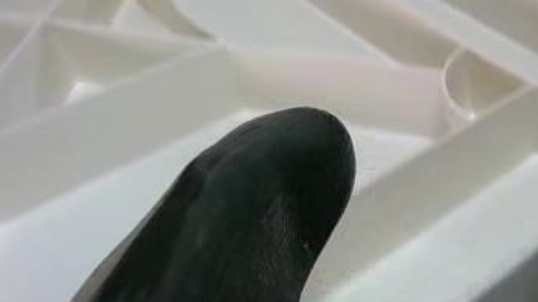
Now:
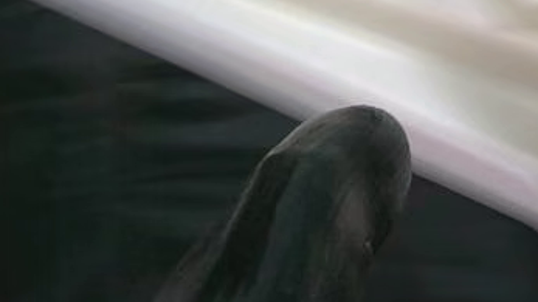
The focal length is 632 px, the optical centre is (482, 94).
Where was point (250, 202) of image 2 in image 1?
on the gripper
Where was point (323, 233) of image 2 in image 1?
on the gripper
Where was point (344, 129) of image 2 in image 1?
on the gripper
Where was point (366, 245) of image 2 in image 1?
on the gripper
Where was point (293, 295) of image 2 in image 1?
on the gripper
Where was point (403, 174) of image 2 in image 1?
on the gripper
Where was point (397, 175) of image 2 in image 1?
on the gripper
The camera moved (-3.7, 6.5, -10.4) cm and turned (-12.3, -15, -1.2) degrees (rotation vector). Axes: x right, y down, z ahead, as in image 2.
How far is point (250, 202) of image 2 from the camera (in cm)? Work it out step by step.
Match in image 1: it moves with the camera, so can't triangulate
Depth by eye ≈ 6.7 cm
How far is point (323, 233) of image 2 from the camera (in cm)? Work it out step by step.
Match in image 1: it moves with the camera, so can't triangulate
Depth by eye ≈ 6.6 cm
